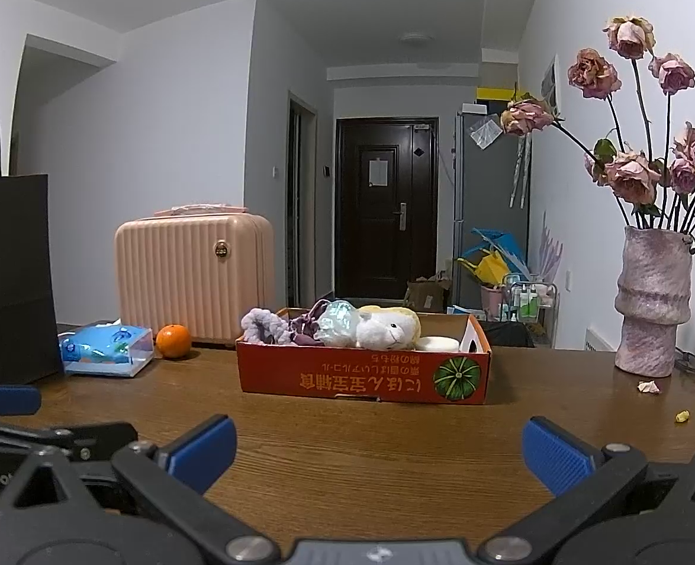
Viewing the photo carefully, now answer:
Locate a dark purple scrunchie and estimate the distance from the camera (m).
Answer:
(306, 326), 0.590 m

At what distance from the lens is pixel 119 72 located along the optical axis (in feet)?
9.998

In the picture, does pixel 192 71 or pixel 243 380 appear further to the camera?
pixel 192 71

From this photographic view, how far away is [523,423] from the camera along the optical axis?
0.459 m

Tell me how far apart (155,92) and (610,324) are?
3348 millimetres

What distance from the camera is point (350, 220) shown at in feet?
16.486

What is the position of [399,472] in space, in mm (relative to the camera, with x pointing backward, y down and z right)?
(-373, 172, 46)

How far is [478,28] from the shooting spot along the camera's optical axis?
3.251 m

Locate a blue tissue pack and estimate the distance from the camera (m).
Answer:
[104,349], 0.596 m

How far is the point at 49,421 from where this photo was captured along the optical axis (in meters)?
0.439

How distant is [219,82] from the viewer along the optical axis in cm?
286.7

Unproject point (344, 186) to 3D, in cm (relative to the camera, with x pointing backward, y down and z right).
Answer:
(-498.4, -110.2, -4.6)

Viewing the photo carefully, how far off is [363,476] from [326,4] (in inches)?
139.72

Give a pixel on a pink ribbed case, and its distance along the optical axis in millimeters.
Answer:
[195, 275], 744 millimeters

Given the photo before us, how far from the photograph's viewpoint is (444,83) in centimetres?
447.4

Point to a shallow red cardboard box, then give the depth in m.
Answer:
(362, 376), 0.533 m

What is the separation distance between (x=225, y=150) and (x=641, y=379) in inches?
114.55

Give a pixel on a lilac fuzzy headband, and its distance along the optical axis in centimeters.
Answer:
(261, 326), 57.4 centimeters

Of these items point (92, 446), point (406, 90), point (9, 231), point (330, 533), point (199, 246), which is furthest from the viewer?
point (406, 90)

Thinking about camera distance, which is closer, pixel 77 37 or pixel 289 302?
pixel 77 37

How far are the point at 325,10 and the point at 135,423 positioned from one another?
139.56 inches

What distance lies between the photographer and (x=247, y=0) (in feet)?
8.983
